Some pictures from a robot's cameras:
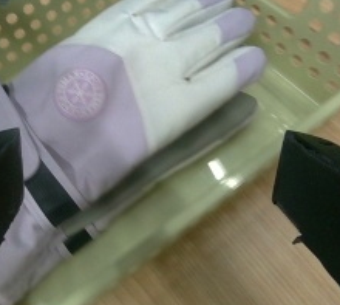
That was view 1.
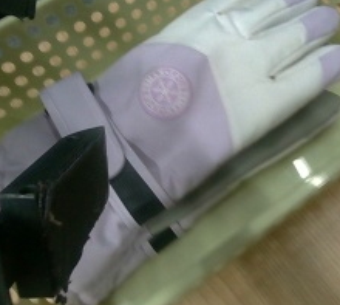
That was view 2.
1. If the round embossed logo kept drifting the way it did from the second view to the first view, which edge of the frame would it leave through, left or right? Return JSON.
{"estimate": "left"}
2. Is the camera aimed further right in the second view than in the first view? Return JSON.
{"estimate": "no"}
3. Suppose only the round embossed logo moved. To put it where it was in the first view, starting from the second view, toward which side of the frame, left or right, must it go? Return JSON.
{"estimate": "left"}
